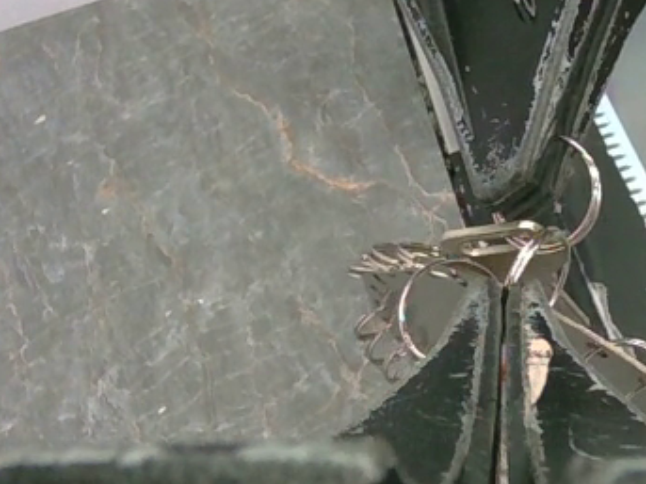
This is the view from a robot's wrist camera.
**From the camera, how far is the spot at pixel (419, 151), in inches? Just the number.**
24.4

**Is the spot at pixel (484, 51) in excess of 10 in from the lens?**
No.

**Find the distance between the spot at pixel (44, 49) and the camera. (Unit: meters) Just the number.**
0.841

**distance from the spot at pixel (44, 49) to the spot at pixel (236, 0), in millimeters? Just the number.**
189

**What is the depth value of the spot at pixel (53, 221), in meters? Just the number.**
0.703

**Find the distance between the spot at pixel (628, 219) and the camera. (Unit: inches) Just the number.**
20.6

